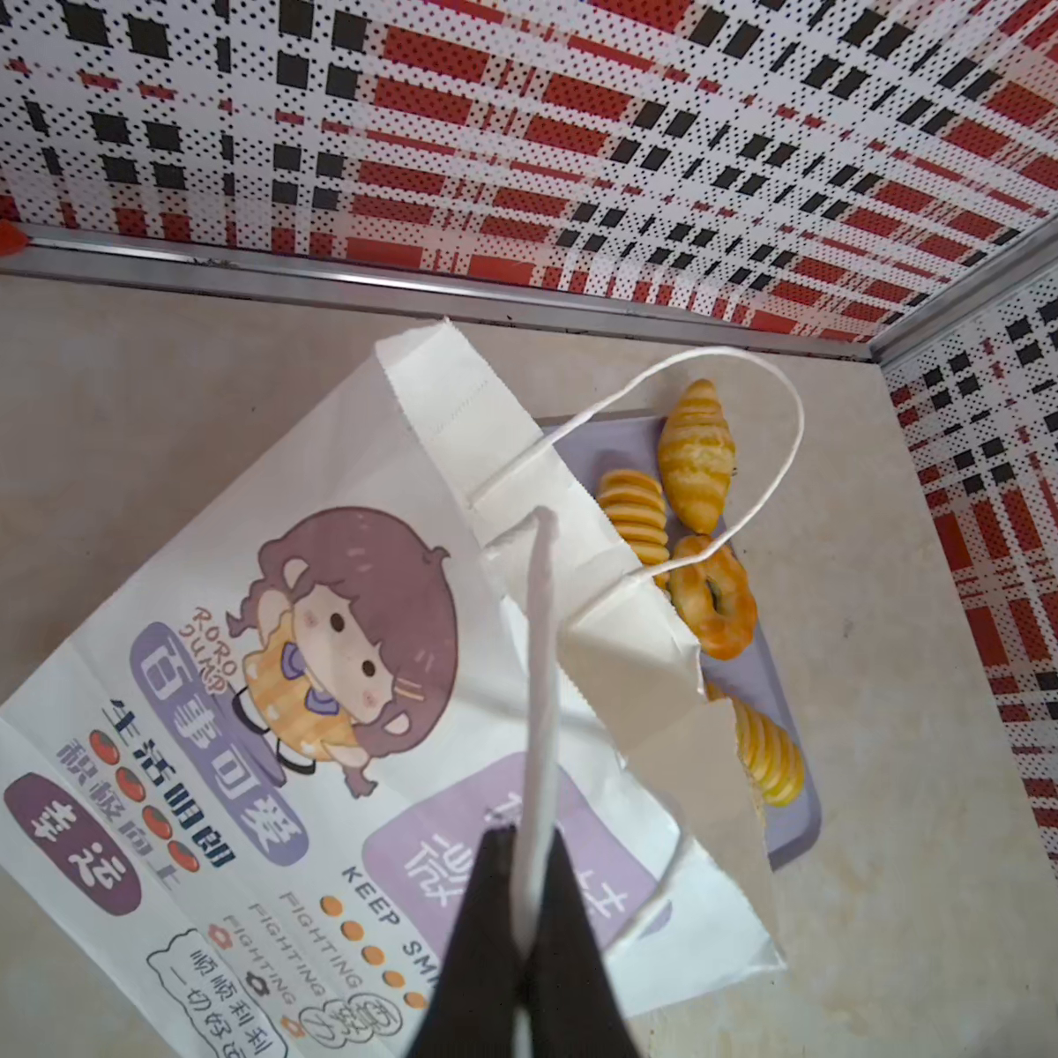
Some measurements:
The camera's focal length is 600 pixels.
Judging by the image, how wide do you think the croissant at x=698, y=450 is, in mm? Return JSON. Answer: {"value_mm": 67}
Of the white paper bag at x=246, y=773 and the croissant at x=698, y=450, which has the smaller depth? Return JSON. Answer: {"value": "white paper bag"}
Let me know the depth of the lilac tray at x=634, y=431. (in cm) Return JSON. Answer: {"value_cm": 57}
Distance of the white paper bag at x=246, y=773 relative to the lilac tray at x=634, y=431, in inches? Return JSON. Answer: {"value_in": 18}
